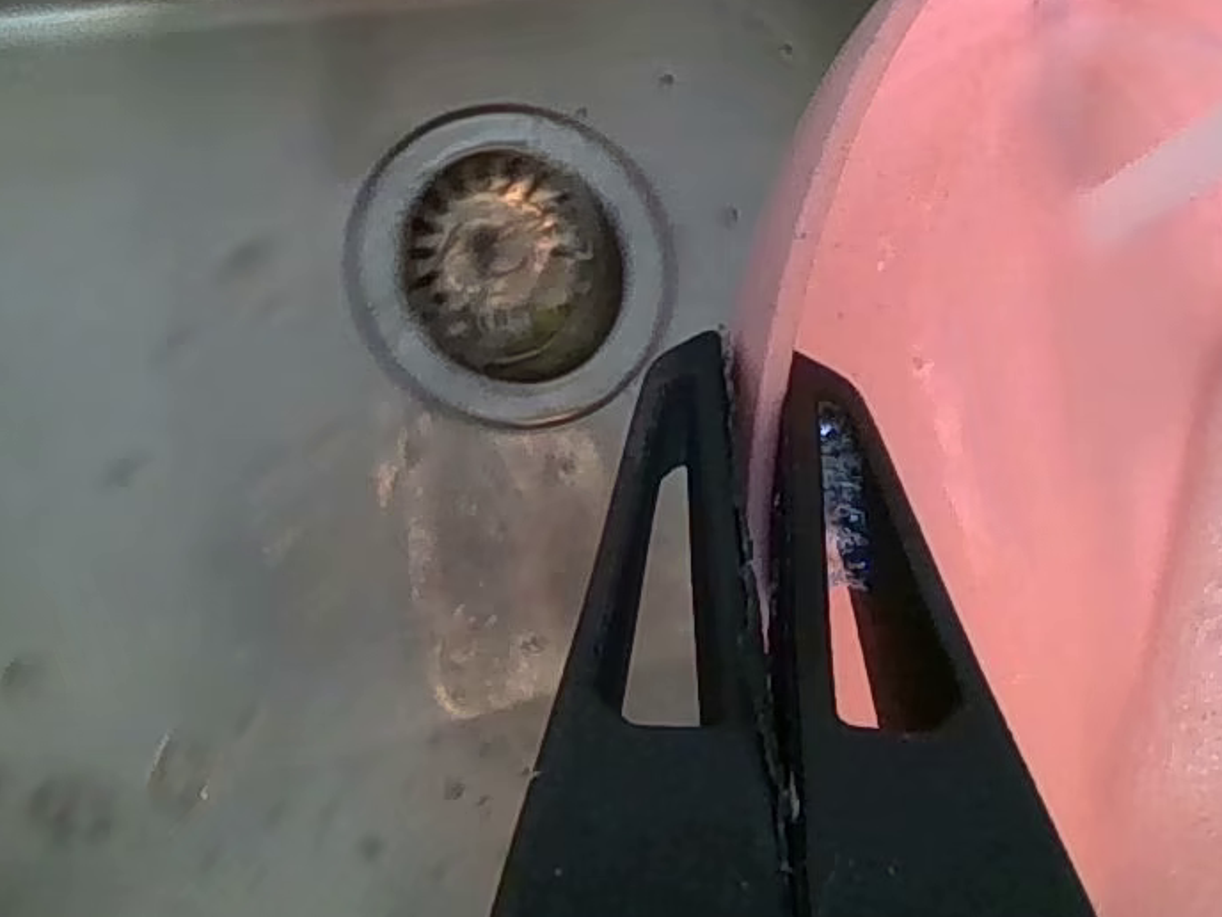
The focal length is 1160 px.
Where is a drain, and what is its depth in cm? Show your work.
Pixel: (507, 235)
Opposite edges: (349, 266), (668, 266)
Apparent span = 668 - 349 = 319 px
True span ~ 12.0 cm
Distance from the camera = focal length * true span / apparent span = 1160 * 12.0 / 319 = 43.6 cm
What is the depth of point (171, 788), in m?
0.375
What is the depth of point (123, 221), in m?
0.385
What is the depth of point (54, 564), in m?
0.370
